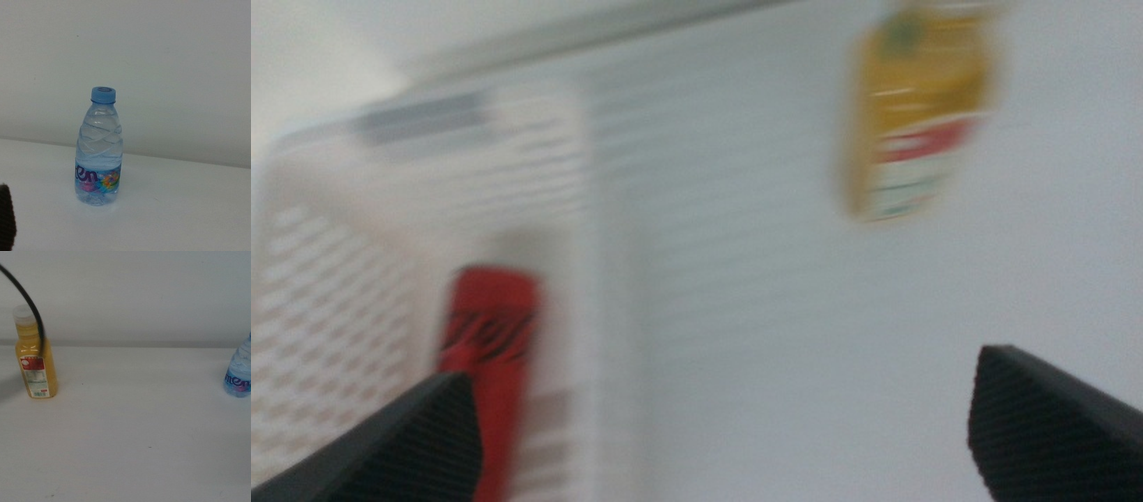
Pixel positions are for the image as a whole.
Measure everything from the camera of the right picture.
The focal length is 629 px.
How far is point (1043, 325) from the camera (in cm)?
38.8
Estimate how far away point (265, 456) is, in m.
0.313
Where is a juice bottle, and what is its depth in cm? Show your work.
Position in the image: (920, 112)
Edge pixels: (855, 100), (980, 118)
Apparent size = √((980 - 855)² + (118 - 100)²) = 126 px
Actual size ≈ 5.8 cm
Depth = focal length × actual size / apparent size = 629 × 5.8 / 126 = 29.0 cm
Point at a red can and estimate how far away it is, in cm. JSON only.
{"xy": [491, 364], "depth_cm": 37.4}
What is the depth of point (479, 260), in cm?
44.7
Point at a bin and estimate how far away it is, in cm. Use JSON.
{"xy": [335, 281], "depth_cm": 36.9}
